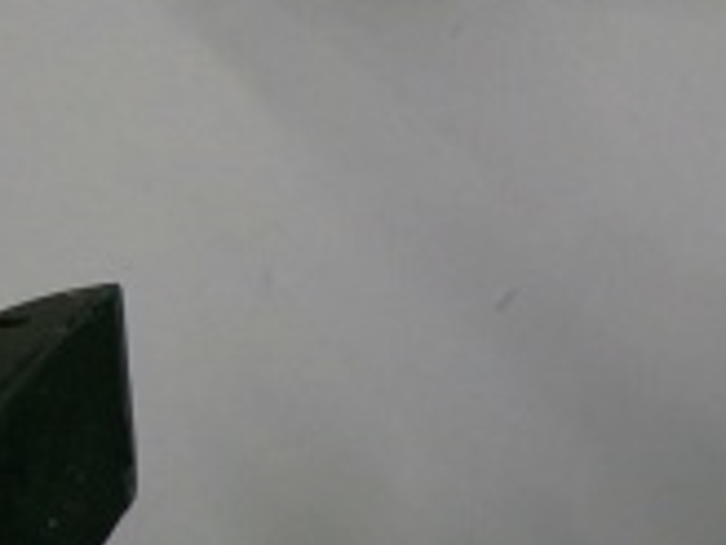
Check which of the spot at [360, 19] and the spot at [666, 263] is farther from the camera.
The spot at [360, 19]
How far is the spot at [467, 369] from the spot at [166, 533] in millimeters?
53 millimeters
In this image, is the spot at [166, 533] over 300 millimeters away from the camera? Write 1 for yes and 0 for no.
0
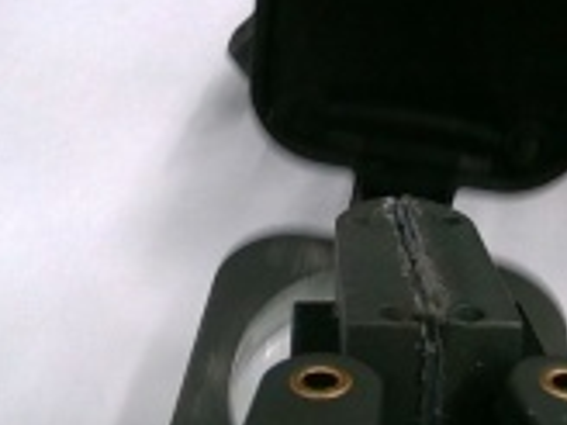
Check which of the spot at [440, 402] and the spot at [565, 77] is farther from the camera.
The spot at [565, 77]
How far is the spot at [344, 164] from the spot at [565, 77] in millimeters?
52 millimeters
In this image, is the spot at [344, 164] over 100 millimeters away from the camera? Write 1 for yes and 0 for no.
1
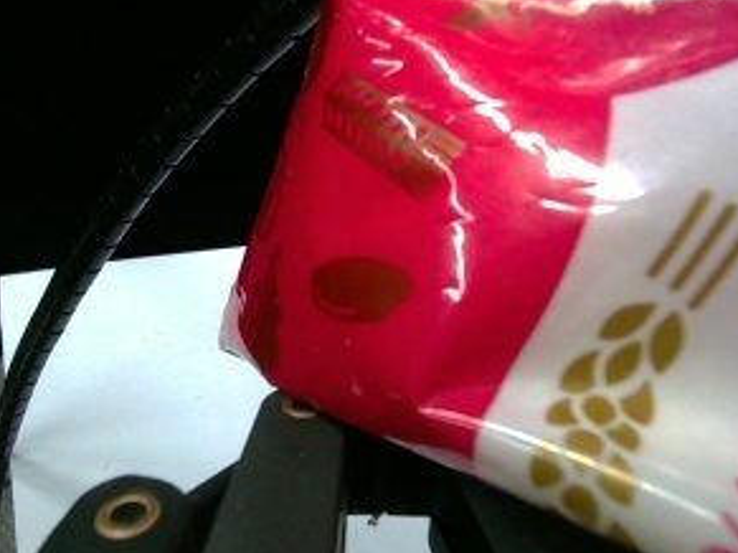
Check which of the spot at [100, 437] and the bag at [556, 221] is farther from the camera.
The spot at [100, 437]
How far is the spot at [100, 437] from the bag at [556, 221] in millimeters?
255 millimeters
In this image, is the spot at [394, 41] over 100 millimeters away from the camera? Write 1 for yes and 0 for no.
0
